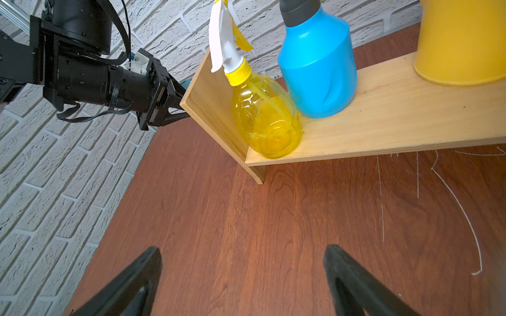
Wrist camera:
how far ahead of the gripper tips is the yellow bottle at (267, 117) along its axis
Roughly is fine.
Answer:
About 0.17 metres
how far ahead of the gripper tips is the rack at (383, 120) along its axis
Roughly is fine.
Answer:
About 0.17 metres
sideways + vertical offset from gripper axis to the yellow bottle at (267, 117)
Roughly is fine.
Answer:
Right by 0.03 metres and up by 0.02 metres
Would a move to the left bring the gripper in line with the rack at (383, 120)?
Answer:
No
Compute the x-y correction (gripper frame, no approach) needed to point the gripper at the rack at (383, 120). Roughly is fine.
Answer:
Right by 0.18 metres and up by 0.02 metres
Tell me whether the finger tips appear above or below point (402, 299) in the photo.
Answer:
Above
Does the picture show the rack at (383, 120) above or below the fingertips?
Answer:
Above
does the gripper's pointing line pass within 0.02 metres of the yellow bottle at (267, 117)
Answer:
No
